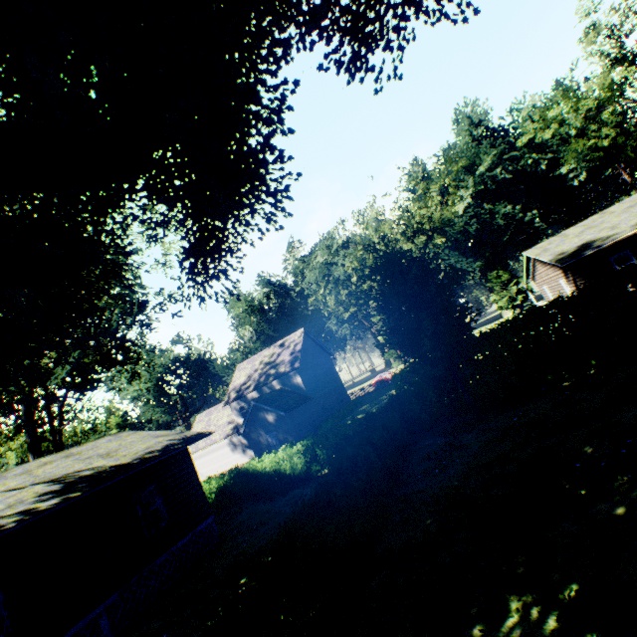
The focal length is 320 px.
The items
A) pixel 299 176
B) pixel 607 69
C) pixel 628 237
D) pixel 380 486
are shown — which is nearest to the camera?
pixel 380 486

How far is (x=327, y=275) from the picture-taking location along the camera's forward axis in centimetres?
7650

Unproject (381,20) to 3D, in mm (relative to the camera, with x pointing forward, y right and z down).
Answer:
(9195, 1825, -8606)

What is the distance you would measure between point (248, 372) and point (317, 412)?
1124 cm

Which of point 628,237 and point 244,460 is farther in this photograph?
point 244,460

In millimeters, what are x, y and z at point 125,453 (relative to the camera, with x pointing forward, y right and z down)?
(13625, -8239, 5769)

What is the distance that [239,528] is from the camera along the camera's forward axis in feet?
48.4

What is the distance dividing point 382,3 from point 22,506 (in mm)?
18164

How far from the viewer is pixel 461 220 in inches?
2173

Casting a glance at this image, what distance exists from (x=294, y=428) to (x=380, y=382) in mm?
20277

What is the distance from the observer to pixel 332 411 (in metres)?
36.5

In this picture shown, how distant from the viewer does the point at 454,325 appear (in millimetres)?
13539

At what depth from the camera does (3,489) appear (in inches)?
443

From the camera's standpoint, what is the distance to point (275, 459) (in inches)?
739

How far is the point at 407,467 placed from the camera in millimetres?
12367

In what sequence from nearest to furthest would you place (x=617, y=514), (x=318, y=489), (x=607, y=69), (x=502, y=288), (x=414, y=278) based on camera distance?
1. (x=617, y=514)
2. (x=318, y=489)
3. (x=414, y=278)
4. (x=607, y=69)
5. (x=502, y=288)

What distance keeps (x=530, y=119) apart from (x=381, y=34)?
6500 cm

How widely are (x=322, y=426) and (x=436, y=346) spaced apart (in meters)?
20.7

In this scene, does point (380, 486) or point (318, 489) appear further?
point (380, 486)

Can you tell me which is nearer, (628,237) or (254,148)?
(254,148)

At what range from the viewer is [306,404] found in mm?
32375

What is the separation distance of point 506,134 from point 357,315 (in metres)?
43.6

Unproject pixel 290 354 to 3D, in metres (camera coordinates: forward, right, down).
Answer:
(36.66, -3.26, 4.18)
